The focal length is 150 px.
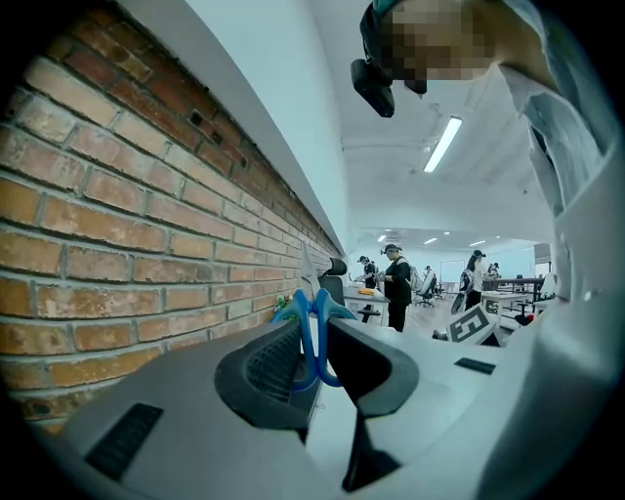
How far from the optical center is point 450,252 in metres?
4.282

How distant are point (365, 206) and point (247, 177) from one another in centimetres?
335.6

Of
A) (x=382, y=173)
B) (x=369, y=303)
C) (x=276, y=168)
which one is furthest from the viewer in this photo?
(x=382, y=173)

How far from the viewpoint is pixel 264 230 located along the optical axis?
1.873 feet

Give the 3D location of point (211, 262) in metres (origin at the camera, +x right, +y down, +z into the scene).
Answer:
(-0.269, 0.035, 0.342)

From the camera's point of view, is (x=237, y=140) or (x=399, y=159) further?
(x=399, y=159)

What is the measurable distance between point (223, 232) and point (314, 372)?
40.9cm

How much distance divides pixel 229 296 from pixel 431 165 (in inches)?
131.71

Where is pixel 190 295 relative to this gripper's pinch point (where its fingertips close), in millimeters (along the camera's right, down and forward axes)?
(-297, 56, 170)

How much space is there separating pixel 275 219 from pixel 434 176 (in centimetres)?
409.0

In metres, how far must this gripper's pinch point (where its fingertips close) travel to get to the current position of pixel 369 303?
1.938

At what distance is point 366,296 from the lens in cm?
199.4

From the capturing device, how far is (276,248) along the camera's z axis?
67.0 cm

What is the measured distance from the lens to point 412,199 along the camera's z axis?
301.4 cm

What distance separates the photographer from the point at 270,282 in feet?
2.070

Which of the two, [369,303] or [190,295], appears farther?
[369,303]

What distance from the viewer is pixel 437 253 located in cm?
446.1

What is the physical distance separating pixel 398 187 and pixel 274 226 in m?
3.543

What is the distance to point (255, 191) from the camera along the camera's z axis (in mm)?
498

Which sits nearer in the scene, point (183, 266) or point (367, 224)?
point (183, 266)

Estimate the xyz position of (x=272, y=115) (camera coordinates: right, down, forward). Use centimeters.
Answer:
(-11.0, -36.0, 31.1)

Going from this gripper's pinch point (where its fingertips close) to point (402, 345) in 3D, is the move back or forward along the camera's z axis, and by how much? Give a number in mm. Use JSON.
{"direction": "back", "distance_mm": 51}

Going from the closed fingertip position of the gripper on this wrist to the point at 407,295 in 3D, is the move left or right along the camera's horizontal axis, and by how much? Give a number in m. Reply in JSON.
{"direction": "right", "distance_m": 1.395}

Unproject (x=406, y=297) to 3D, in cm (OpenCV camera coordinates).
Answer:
(138.6, 72.7, 194.0)

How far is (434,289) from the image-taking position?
444.7 centimetres

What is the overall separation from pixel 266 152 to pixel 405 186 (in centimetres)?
367.0

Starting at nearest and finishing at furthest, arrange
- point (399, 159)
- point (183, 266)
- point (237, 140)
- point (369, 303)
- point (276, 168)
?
point (183, 266) → point (237, 140) → point (276, 168) → point (369, 303) → point (399, 159)
